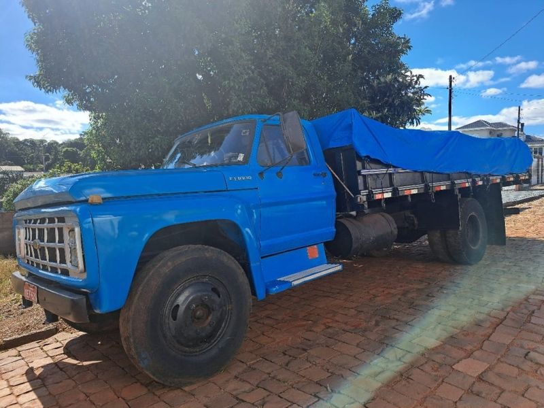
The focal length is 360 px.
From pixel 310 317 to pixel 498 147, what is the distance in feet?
18.5

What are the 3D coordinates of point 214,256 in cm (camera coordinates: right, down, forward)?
(-46, 42, 291)

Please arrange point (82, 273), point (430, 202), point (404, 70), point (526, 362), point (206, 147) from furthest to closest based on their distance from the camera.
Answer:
point (404, 70), point (430, 202), point (206, 147), point (526, 362), point (82, 273)

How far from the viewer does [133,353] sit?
2.47 meters

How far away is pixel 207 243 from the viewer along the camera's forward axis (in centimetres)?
337

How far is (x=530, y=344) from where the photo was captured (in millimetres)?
3229

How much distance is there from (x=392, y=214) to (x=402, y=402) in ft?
12.7

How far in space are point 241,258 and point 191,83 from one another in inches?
188

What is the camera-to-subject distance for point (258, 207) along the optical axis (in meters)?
3.47

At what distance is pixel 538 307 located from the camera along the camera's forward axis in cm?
408

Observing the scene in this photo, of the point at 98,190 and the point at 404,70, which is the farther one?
the point at 404,70

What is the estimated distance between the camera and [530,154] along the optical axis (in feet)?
26.6

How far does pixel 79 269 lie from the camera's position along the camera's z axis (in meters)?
2.41

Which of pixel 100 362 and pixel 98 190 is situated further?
pixel 100 362

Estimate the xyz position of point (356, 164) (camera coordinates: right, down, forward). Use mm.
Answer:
(1038, -488, 4461)

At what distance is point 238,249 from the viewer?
3.39 metres

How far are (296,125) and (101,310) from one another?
217 cm

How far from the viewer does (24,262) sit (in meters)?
3.32

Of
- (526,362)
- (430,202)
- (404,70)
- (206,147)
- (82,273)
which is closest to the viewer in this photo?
(82,273)

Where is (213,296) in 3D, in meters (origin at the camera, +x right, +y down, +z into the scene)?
(-0.46, 0.74, 2.89)

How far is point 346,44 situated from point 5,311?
9.84 meters

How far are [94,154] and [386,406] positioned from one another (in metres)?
7.49

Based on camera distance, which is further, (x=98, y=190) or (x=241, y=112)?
(x=241, y=112)
